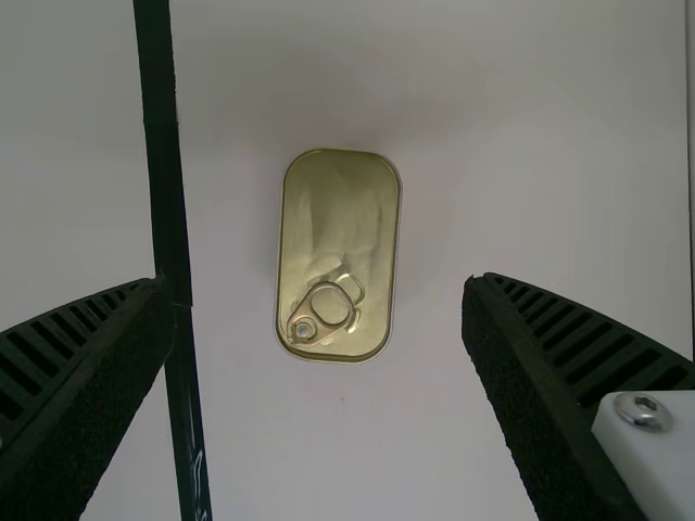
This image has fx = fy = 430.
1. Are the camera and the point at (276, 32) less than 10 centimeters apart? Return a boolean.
False
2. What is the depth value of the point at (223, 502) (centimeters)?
I'd say 25.3 centimeters.
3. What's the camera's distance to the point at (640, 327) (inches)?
The camera is 10.2 inches from the point at (640, 327).
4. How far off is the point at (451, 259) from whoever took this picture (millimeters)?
252 millimeters from the camera.
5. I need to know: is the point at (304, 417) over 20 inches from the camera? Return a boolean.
False
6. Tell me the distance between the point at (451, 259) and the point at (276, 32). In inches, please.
About 6.5 inches, straight-line.
